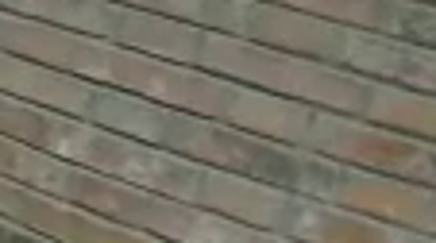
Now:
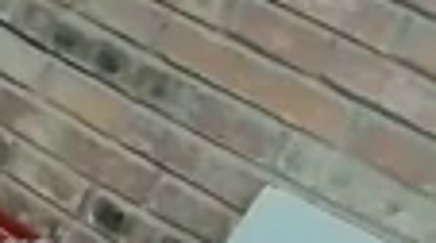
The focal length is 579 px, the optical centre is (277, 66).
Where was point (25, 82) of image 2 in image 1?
out of view
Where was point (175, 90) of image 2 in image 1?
out of view
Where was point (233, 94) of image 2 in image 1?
out of view
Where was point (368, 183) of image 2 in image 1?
out of view
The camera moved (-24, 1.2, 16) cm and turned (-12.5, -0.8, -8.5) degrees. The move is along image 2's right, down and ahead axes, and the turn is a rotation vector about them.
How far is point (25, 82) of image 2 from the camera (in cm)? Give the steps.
Same point in image 1: out of view, so can't triangulate
Estimated depth ≈ 70.8 cm
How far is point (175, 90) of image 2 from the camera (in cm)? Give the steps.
Same point in image 1: out of view, so can't triangulate
Estimated depth ≈ 67.5 cm
